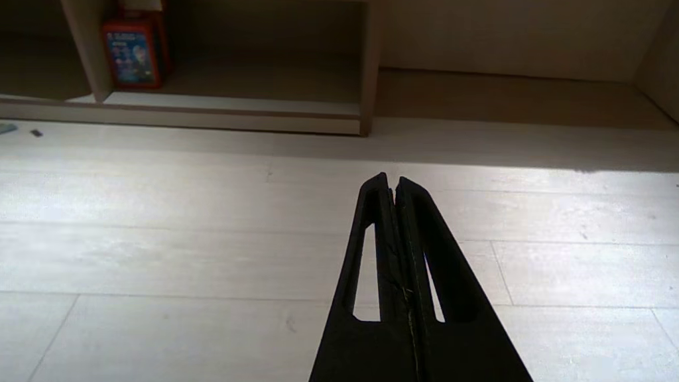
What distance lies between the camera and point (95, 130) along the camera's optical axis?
51.17 inches

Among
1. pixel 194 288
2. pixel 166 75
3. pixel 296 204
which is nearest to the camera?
pixel 194 288

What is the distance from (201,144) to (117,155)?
223mm

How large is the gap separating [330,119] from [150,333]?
0.777 m

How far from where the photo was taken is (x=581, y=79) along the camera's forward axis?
175.5 cm

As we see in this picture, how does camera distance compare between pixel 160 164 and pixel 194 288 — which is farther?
pixel 160 164

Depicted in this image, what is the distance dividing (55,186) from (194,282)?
20.10 inches

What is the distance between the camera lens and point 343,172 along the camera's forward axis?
3.945 ft

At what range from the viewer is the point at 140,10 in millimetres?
1339

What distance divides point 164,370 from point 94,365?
4.78 inches

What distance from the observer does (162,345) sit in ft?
2.570

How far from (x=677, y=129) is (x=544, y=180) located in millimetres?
716

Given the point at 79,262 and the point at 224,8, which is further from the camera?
the point at 224,8

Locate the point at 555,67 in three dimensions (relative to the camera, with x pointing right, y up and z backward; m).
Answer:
(0.893, 0.511, -1.733)

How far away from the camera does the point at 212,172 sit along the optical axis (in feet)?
3.852

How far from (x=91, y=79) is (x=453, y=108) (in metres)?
1.139

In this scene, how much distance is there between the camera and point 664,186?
1.216m

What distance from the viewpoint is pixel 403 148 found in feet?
4.292

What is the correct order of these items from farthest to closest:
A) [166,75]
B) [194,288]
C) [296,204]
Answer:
[166,75], [296,204], [194,288]

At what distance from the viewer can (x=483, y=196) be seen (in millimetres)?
1149

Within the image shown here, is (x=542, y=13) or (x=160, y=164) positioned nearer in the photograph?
(x=160, y=164)

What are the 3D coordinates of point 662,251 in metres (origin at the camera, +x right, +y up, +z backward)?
(0.804, -0.151, -1.011)

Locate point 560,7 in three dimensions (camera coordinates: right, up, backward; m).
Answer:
(0.839, 0.695, -1.592)
